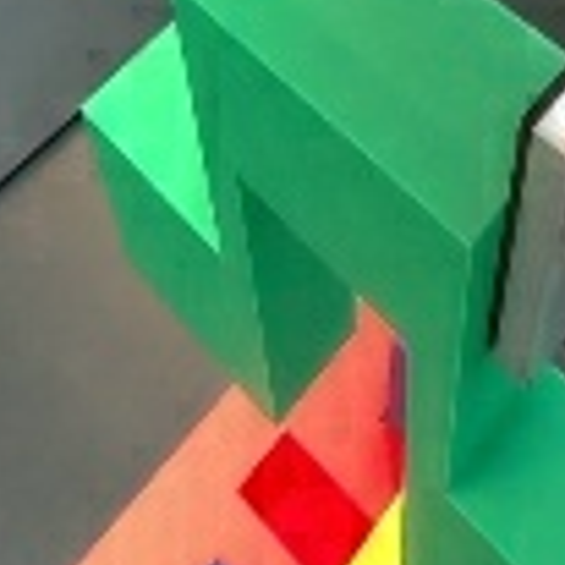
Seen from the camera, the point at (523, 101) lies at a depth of 12.5 cm.
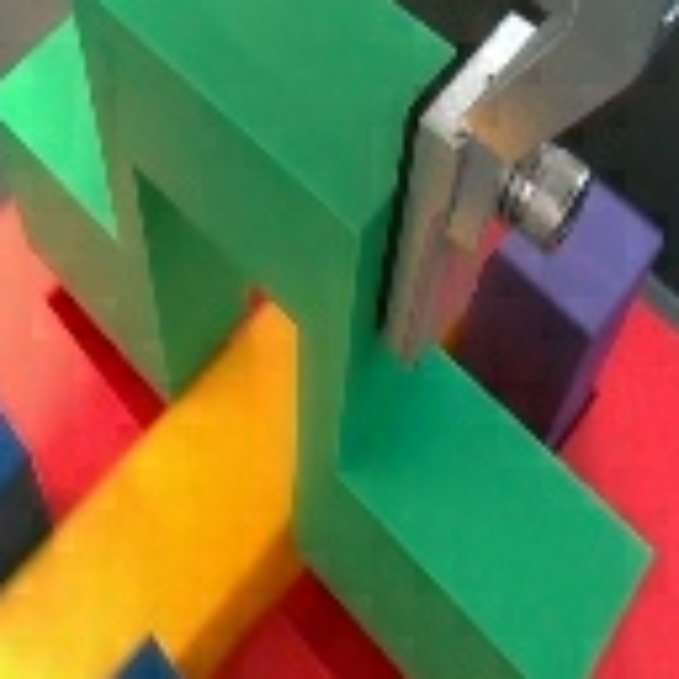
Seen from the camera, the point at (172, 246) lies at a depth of 18.1 cm.
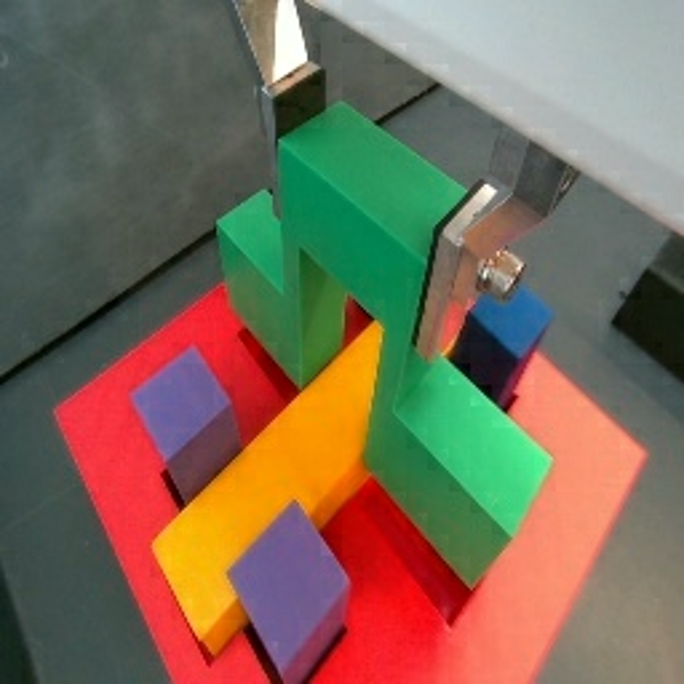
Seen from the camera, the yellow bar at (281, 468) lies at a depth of 18.4 cm.
